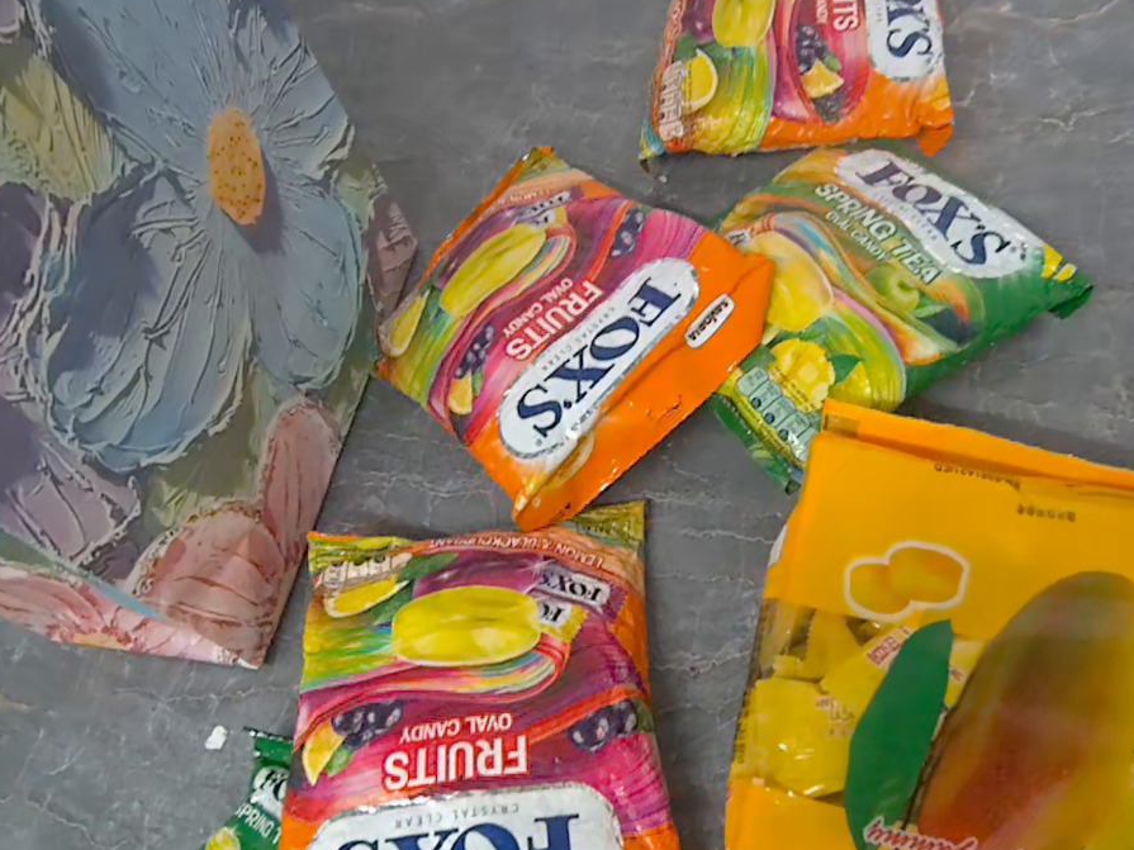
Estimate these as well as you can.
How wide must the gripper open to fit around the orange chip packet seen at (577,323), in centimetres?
Best guess: 12.2 centimetres.
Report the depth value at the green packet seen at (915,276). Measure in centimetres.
I'd estimate 33.2 centimetres.
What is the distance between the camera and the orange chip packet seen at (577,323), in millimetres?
About 339 millimetres.
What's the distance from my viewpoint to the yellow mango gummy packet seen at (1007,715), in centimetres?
Roughly 22.8 centimetres.
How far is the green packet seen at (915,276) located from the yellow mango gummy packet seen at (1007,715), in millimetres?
Roughly 170 millimetres in a straight line.
